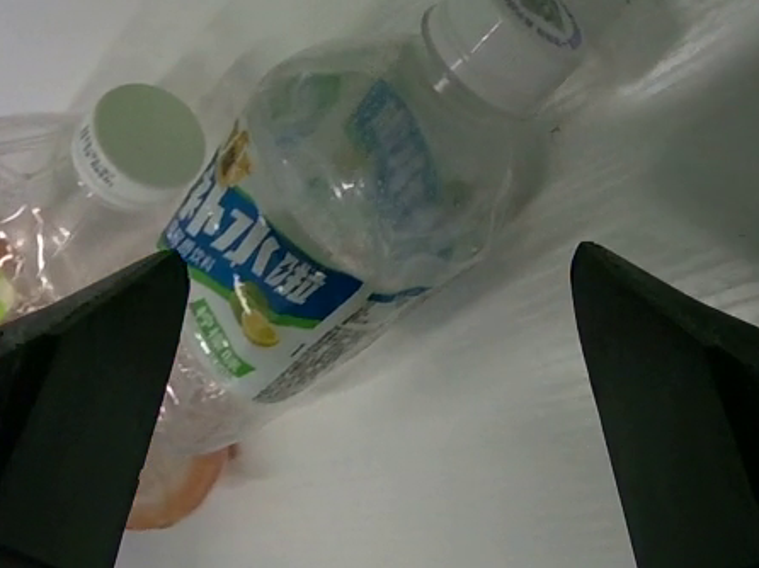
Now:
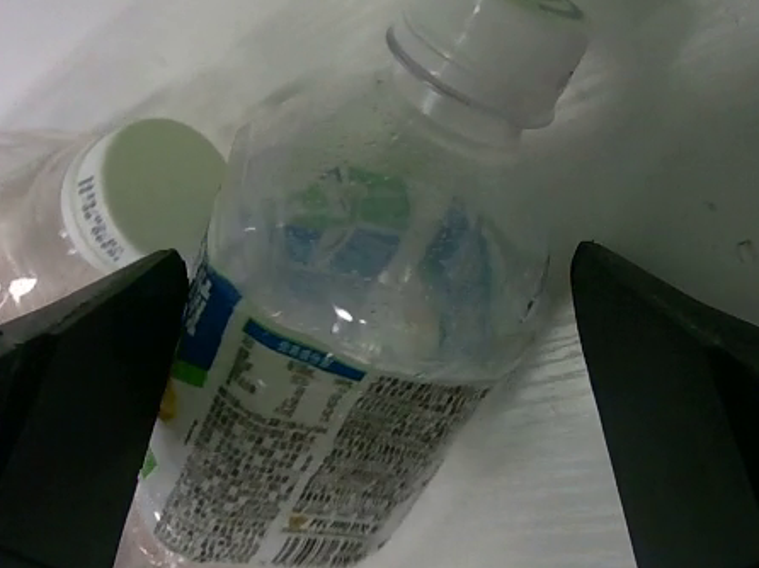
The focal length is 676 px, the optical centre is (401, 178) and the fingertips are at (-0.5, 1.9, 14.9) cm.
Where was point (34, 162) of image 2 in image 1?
[56, 135]
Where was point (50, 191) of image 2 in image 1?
[67, 153]
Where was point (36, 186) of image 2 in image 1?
[59, 152]
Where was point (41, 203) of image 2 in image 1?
[64, 164]
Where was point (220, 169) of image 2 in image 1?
[196, 126]
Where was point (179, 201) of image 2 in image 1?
[160, 147]
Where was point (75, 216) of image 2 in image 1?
[82, 163]
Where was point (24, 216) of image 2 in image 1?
[54, 177]
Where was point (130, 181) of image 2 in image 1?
[119, 131]
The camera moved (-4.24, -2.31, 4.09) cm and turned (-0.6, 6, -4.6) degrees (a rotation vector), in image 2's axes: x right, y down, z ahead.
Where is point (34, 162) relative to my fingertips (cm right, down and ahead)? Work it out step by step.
Match in image 1: (56, 135)
Lens distortion: small
With the camera's turn undone = (56, 135) rotated by (0.6, -6, 4.6) degrees = (-34, 93)
Parallax in y = 93 - 162 = -69 px
Pixels from centre = 93 - 178 = -85 px
Depth = (focal length * move down - pixels from centre * move ahead) / parallax = (676 * (-2.31) - (-85) * 4.09) / (-69) = (-1561.56 - (-347.65)) / (-69) = -1213.91 / (-69) = 17.6 cm
Right of the camera = (x - centre x) * depth / focal length = (34 - 401) * 17.6 / 676 = -9.6 cm
Down from the camera = (y - centre y) * depth / focal length = (162 - 178) * 17.6 / 676 = -0.4 cm
Offset = (right, down, depth) - fingertips = (-9.6, -0.4, 17.6) - (-0.5, 1.9, 14.9) = (-9.1, -2.3, 2.7) cm
Between the fingers? no
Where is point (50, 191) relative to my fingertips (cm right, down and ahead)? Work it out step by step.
Match in image 1: (67, 153)
Lens distortion: small
With the camera's turn undone = (67, 153) rotated by (0.6, -6, 4.6) degrees = (-23, 113)
Parallax in y = 113 - 191 = -78 px
Pixels from centre = 113 - 178 = -65 px
Depth = (focal length * move down - pixels from centre * move ahead) / parallax = (676 * (-2.31) - (-65) * 4.09) / (-78) = (-1561.56 - (-265.85)) / (-78) = -1295.71 / (-78) = 16.6 cm
Right of the camera = (x - centre x) * depth / focal length = (50 - 401) * 16.6 / 676 = -8.6 cm
Down from the camera = (y - centre y) * depth / focal length = (191 - 178) * 16.6 / 676 = 0.3 cm
Offset = (right, down, depth) - fingertips = (-8.6, 0.3, 16.6) - (-0.5, 1.9, 14.9) = (-8.1, -1.6, 1.7) cm
Between the fingers? no
